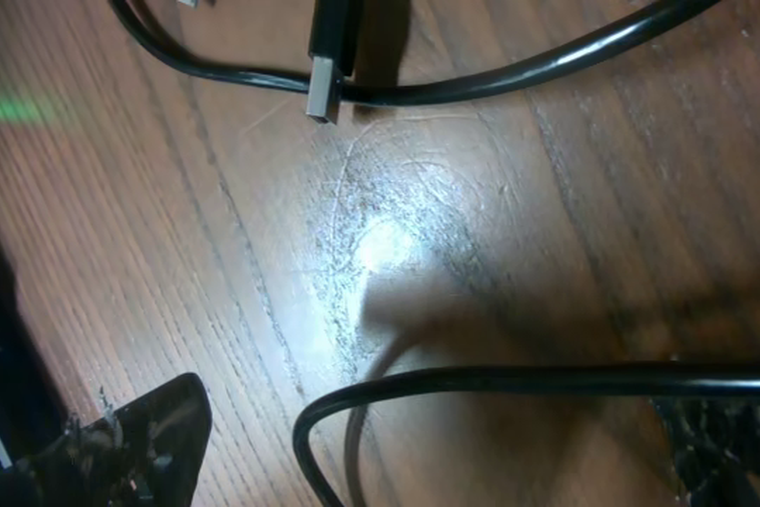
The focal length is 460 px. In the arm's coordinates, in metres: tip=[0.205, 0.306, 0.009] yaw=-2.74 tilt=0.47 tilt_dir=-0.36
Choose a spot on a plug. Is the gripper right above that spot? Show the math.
Plug: pixel (332, 37)
Where the gripper would land: (450, 385)
Offset right in the image ≈ -0.023 m
Offset up in the image ≈ 0.081 m
Image right, in the arm's axes = (cos(yaw), sin(yaw)) = (cos(-2.74), sin(-2.74)) = (-0.920, -0.391)
Image up, in the arm's axes = (-sin(yaw), cos(yaw)) = (0.391, -0.920)
Move = offset right × image right + offset up × image up = -0.023 × (-0.920, -0.391) + 0.081 × (0.391, -0.920) = (0.053, -0.066) m
Target = tip + move = (0.205, 0.306) + (0.053, -0.066) = (0.258, 0.240) m
Length of the move = √(0.053² + (-0.066)²) = 0.085 m
Lined up (within 0.02 m)? 0.085 ≥ 0.02, so no
